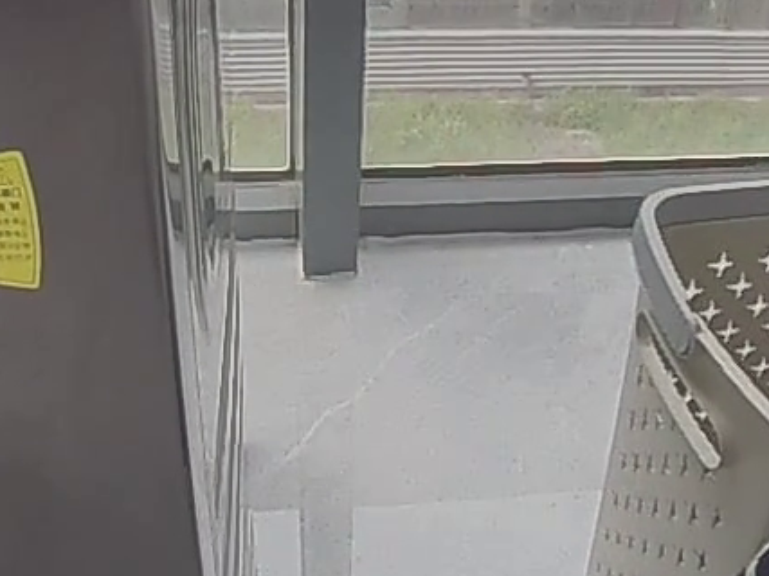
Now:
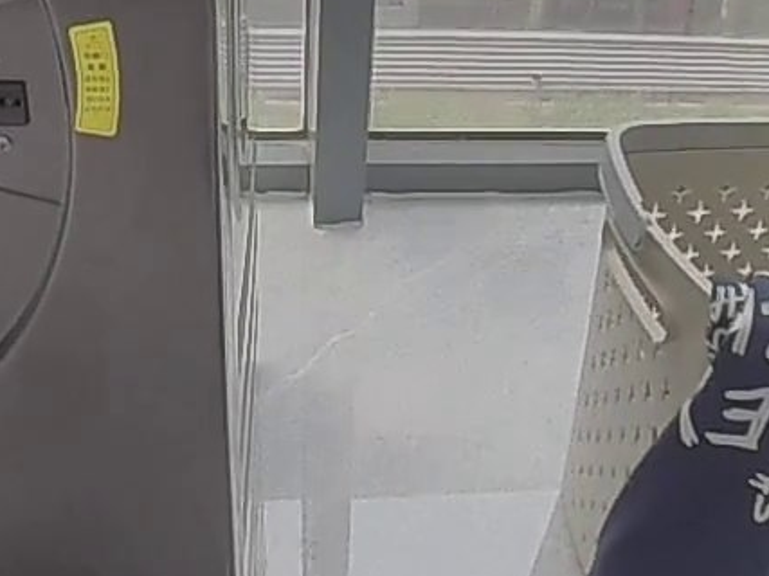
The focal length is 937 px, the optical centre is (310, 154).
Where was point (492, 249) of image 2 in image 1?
[498, 299]
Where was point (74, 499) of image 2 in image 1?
out of view
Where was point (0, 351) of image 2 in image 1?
out of view
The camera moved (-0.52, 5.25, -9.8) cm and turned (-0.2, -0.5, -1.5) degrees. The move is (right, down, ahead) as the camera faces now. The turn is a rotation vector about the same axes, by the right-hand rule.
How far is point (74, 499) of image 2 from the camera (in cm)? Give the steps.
Match in image 1: out of view, so can't triangulate
Estimated depth ≈ 55.0 cm
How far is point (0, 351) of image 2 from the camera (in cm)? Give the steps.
Match in image 1: out of view, so can't triangulate
Estimated depth ≈ 49.4 cm
